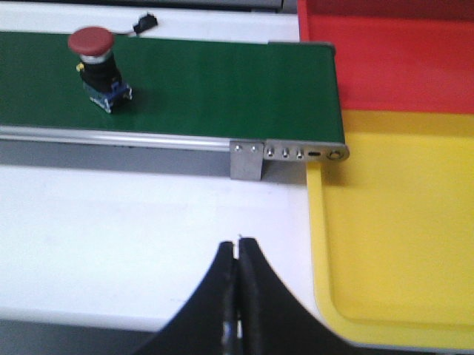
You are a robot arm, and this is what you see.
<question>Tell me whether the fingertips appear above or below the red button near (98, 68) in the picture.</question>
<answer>below</answer>
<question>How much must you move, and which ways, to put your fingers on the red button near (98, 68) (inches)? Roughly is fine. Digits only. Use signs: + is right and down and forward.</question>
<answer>-5, -2, +10</answer>
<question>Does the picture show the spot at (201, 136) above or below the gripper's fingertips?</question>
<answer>above</answer>
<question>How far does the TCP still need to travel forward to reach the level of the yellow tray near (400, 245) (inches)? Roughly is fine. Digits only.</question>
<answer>8</answer>
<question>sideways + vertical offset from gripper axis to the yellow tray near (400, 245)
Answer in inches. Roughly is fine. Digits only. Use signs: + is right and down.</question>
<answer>+6, +5</answer>
